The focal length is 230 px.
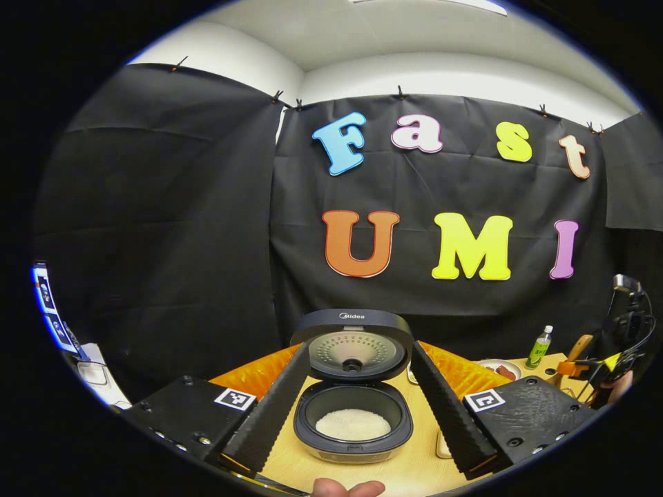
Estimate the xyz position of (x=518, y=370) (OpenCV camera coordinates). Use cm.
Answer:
(59.0, 46.9, 41.6)

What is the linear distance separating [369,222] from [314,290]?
1.300 ft

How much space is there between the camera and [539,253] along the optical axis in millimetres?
580

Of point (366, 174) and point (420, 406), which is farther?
point (366, 174)

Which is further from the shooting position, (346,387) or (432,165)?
(432,165)

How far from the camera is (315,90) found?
3.125 ft

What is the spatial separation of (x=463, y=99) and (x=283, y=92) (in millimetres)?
925

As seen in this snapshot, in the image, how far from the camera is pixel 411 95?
2.510ft

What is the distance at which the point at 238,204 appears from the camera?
837 millimetres

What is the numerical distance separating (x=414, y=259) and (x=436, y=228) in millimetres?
164

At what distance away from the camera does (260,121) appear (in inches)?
33.30

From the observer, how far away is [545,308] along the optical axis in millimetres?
562

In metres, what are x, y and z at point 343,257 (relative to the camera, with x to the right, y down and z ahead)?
(0.049, 0.040, 0.902)

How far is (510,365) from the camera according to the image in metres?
0.46

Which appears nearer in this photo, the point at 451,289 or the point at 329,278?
the point at 451,289

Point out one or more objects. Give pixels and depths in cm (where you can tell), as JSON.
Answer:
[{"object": "bench", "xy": [411, 469]}, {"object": "rice cooker", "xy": [352, 415], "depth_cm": 37.5}]

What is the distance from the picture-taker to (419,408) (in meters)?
0.40

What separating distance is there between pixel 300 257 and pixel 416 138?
30.50 inches
